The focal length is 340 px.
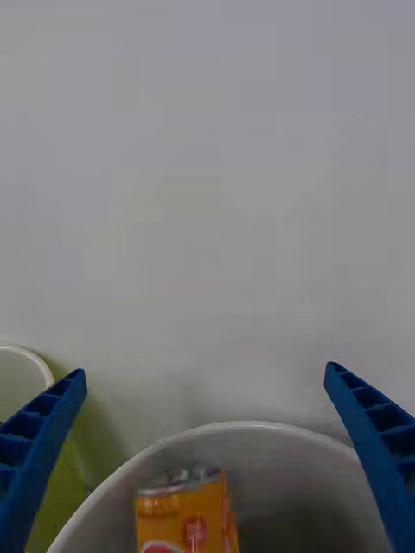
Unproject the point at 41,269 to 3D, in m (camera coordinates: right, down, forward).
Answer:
(-0.112, -0.005, 0.228)

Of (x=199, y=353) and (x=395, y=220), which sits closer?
(x=395, y=220)

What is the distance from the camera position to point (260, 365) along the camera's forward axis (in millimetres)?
192

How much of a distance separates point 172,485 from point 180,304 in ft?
0.349

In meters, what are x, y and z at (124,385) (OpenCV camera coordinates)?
(-0.064, 0.084, 0.262)

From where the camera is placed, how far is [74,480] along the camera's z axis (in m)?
0.297

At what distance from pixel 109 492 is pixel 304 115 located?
0.707 feet

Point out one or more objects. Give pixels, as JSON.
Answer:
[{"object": "can", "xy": [183, 520]}]

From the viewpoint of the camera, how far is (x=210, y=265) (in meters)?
0.174

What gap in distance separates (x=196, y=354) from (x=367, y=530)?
5.44 inches

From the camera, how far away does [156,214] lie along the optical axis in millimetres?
173

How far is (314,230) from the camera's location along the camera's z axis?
0.474 ft

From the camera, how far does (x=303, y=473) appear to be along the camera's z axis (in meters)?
0.207

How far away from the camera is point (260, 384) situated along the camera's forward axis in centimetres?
20.0

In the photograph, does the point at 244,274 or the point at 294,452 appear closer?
the point at 244,274

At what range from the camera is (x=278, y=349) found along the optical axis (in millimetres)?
182

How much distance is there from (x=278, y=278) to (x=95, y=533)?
0.171 meters

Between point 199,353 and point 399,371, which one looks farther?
point 199,353
